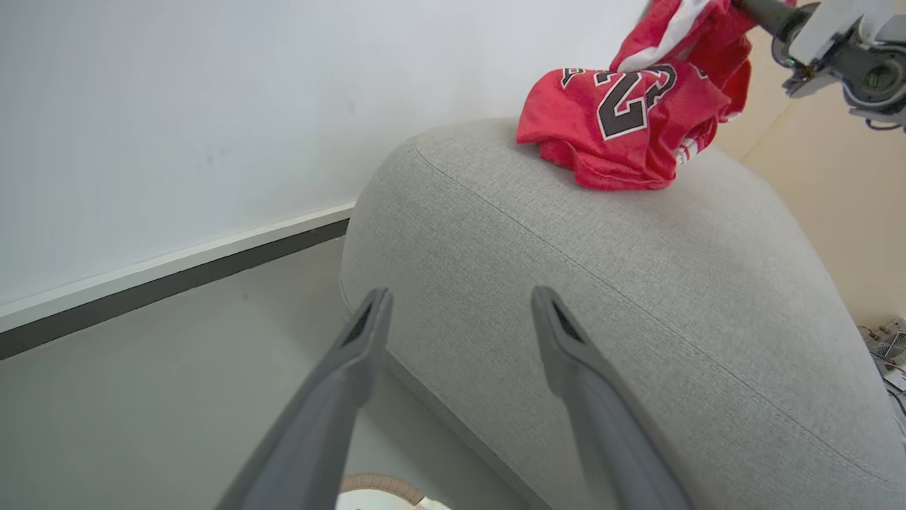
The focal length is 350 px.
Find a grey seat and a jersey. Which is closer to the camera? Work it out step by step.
Grey seat: at (681, 266), depth ≈ 28.8 cm
Jersey: at (618, 125), depth ≈ 32.9 cm
Compare the depths: 28.8 < 32.9
Answer: grey seat
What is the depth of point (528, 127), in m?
0.351
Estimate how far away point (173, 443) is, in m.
0.362
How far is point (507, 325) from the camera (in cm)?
30.0
